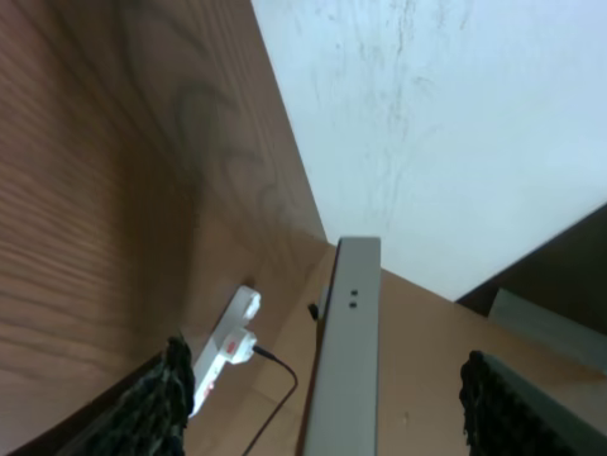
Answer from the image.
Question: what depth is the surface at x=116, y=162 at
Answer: 309mm

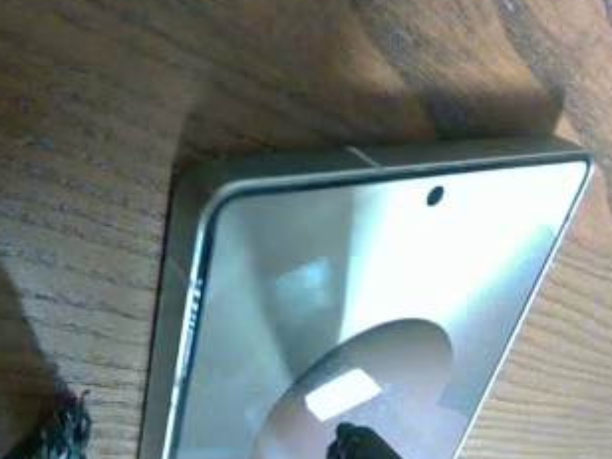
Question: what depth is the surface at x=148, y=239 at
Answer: 85mm

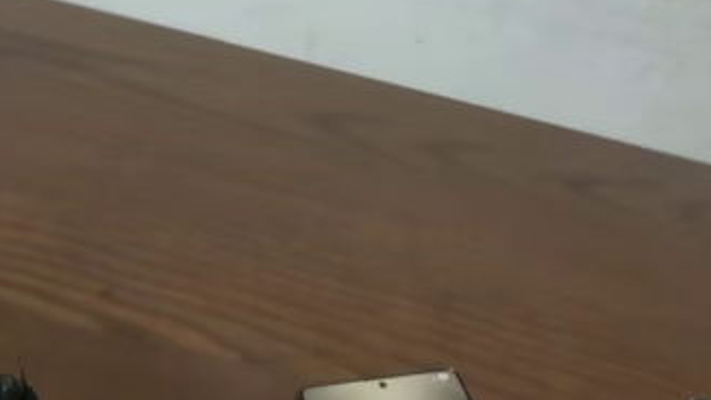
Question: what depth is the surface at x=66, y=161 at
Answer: 414mm

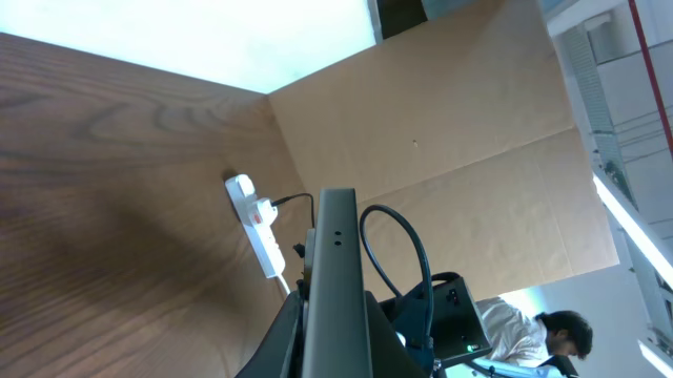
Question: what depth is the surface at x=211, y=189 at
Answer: 590mm

